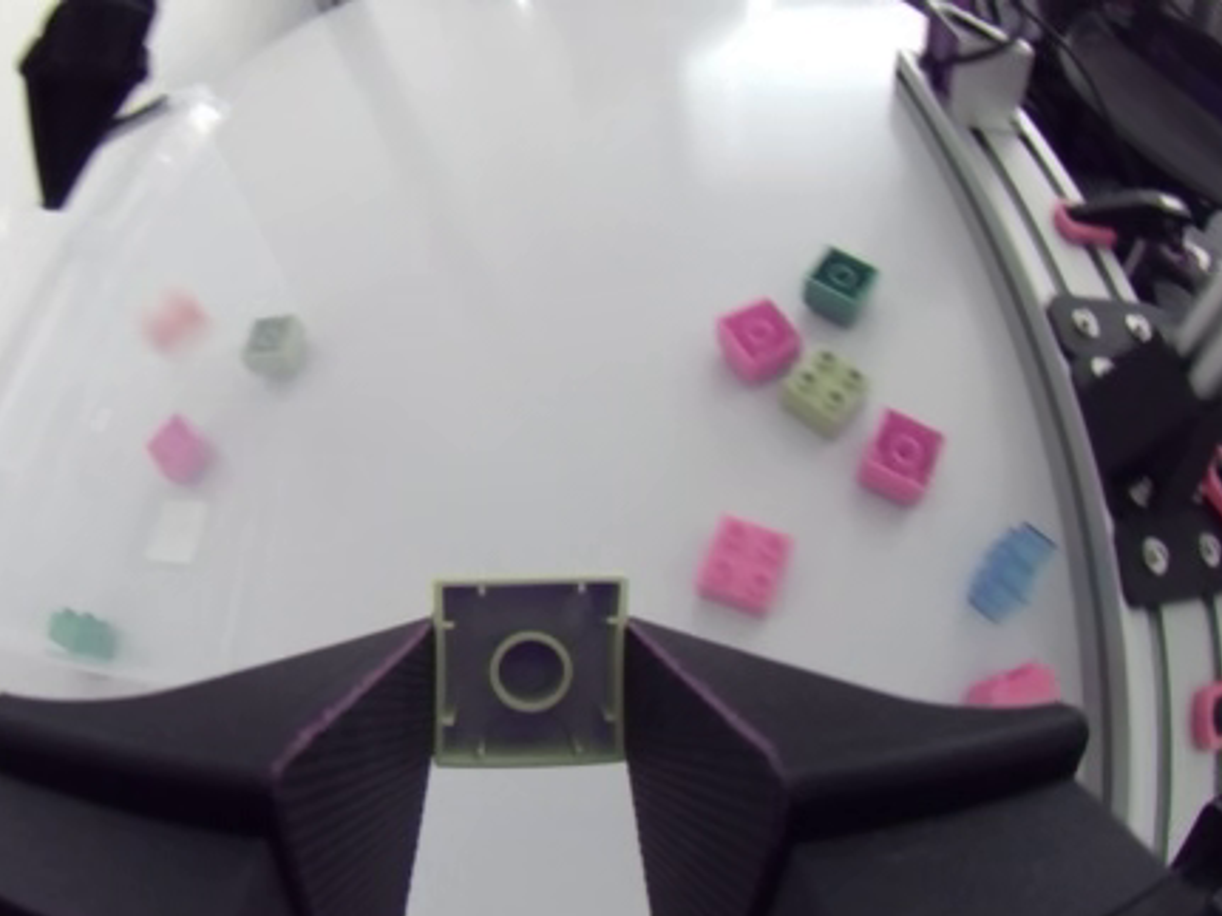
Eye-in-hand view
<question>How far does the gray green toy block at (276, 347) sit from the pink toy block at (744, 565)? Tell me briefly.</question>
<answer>Looks like 28.4 cm.</answer>
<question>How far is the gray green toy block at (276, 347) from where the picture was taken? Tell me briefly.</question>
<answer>Close to 35.7 cm.</answer>
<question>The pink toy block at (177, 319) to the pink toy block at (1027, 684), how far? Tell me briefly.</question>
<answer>I get 38.1 cm.</answer>
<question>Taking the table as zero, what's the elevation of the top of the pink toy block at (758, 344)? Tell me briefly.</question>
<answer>Its top is 2.2 cm up.</answer>
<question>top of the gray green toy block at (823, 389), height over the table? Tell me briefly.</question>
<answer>Its top is 2.2 cm up.</answer>
